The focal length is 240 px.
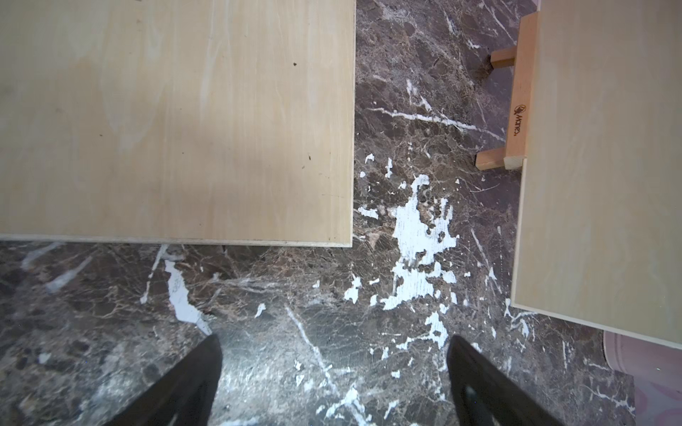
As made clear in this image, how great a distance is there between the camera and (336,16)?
223 millimetres

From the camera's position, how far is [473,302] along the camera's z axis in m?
0.284

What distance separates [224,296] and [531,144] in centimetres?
34.0

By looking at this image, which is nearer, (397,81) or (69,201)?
(69,201)

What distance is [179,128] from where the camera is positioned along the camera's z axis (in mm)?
158

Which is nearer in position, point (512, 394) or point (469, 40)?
point (512, 394)

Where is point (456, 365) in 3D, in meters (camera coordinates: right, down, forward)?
(0.046, 0.054, 0.089)

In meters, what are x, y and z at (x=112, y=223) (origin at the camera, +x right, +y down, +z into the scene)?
(-0.129, 0.006, 0.139)

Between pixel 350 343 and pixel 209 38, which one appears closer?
pixel 209 38

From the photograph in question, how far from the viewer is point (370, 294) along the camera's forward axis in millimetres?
222

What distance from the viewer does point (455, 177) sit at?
290 mm

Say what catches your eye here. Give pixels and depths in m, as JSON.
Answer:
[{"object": "thin wooden board", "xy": [597, 165], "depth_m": 0.231}]

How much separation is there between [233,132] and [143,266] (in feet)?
0.329

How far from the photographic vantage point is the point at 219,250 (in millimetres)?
170

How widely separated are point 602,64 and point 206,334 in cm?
44.4

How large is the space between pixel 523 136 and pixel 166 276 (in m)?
0.357

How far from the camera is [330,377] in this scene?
0.198 metres

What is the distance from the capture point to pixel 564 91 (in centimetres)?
26.6
